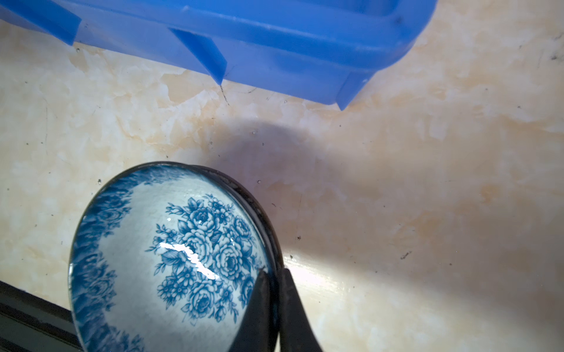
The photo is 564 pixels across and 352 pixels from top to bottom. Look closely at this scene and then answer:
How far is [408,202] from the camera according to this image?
152 mm

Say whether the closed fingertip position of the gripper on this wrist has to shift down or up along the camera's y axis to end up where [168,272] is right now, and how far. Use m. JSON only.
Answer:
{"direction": "down", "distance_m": 0.019}

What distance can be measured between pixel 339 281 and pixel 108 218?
0.164m

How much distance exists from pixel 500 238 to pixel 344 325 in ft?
0.424

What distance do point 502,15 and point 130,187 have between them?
0.281 metres

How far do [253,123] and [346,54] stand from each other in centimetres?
11.0

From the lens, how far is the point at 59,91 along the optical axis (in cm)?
19.7

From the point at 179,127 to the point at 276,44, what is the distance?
0.444 feet

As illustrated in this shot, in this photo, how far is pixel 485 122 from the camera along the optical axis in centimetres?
14.7

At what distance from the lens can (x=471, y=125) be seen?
0.148 meters

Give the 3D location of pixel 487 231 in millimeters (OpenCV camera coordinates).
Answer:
(157, 44, 144)

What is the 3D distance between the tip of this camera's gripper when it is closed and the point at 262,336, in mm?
36

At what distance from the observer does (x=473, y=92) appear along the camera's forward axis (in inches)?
5.84

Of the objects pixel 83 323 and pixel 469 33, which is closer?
pixel 83 323

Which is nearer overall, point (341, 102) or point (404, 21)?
point (404, 21)

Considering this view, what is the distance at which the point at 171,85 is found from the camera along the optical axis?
0.595 feet

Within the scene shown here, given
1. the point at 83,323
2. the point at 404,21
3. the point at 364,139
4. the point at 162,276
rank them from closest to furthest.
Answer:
1. the point at 404,21
2. the point at 83,323
3. the point at 162,276
4. the point at 364,139

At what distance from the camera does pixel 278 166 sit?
0.166 m

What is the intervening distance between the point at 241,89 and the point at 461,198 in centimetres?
19.1

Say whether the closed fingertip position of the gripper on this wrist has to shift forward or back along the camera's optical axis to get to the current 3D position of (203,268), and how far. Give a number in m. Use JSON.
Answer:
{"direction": "forward", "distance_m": 0.048}

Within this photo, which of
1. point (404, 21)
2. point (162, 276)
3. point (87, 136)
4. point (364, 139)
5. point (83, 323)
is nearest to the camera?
point (404, 21)

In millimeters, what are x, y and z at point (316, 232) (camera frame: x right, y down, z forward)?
(35, 50, 160)

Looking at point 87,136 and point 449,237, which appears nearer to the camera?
point 449,237

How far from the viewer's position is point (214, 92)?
17.6 centimetres

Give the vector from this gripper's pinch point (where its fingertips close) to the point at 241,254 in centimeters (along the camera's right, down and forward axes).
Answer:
(-2.1, 0.5, 3.9)

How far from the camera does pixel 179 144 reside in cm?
17.8

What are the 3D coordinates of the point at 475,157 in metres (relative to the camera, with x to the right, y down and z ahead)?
(0.151, -0.007, 0.147)
